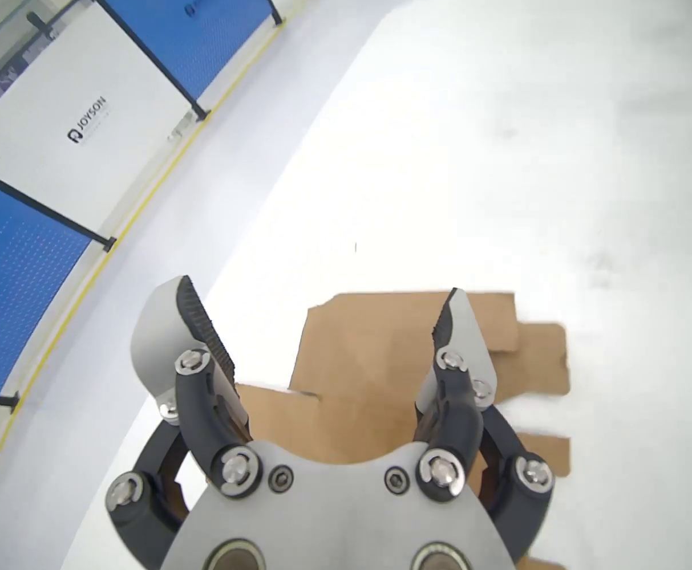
measured distance the carton at x=370, y=369 to pixel x=537, y=196 ... 0.169 m
pixel x=537, y=196 camera distance ... 0.194 m
distance between pixel x=146, y=267 and pixel x=210, y=0 ... 2.403 m
range to pixel x=531, y=426 ... 0.143 m
the carton at x=370, y=369 observed depth ... 0.176 m
pixel x=146, y=267 z-depth ... 1.705 m
farther object (pixel x=531, y=277 | pixel x=210, y=0) ... pixel x=210, y=0
